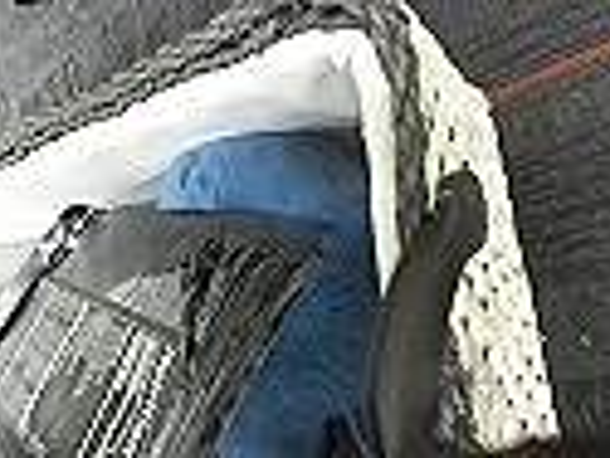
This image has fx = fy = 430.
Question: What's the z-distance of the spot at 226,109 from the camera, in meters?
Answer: approx. 0.18 m

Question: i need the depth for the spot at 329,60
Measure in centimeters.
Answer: approx. 14 cm

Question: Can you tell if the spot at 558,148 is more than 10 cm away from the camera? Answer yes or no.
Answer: yes

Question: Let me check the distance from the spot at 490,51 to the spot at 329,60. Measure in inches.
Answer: approx. 6 in

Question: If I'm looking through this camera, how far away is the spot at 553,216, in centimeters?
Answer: approx. 25 cm

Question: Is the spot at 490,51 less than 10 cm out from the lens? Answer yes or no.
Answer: no

